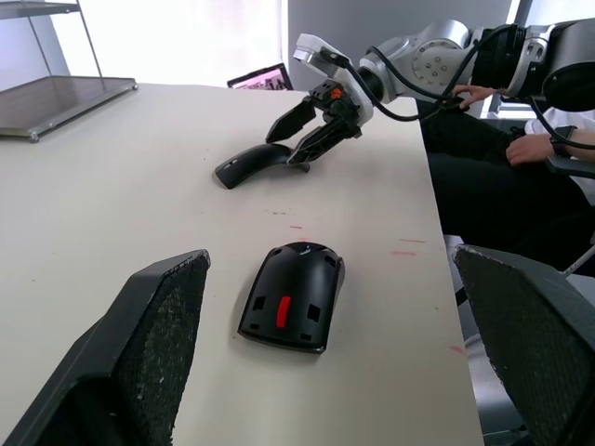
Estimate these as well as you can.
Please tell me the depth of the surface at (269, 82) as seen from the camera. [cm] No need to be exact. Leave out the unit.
105
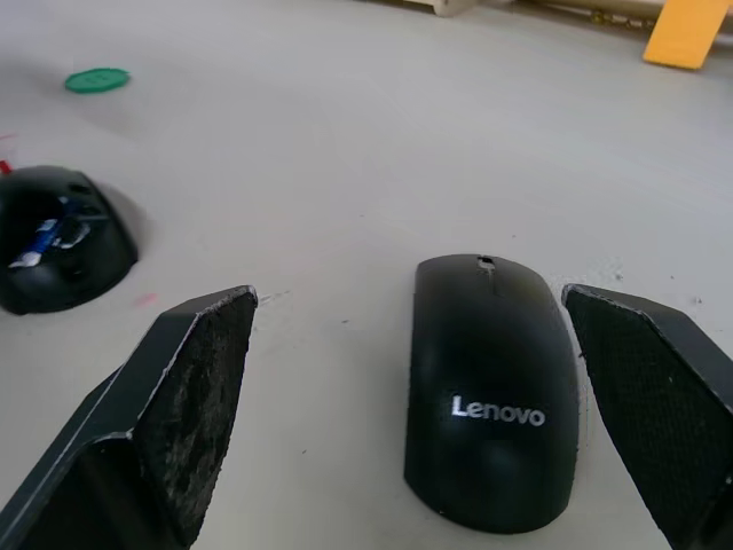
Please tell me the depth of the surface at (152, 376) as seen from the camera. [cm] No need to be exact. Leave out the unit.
6
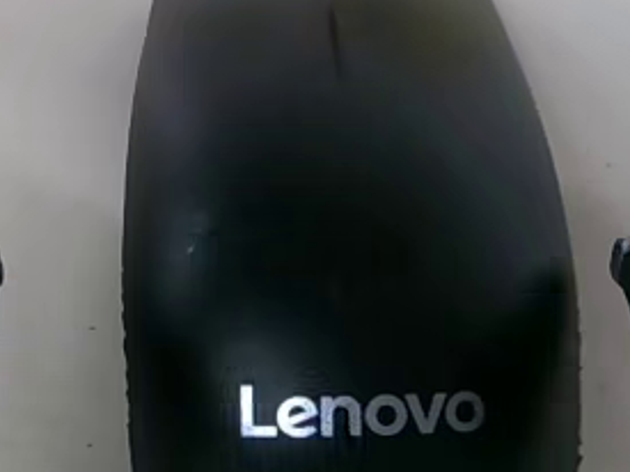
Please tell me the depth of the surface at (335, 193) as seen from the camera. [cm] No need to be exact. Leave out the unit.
11
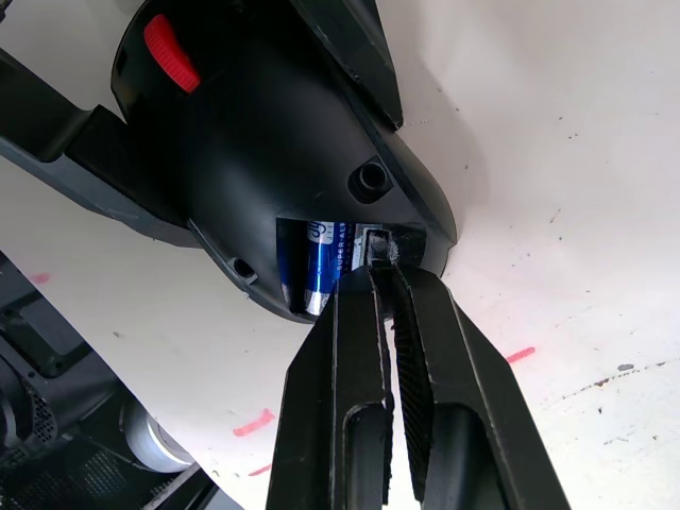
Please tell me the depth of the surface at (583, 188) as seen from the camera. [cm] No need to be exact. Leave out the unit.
12
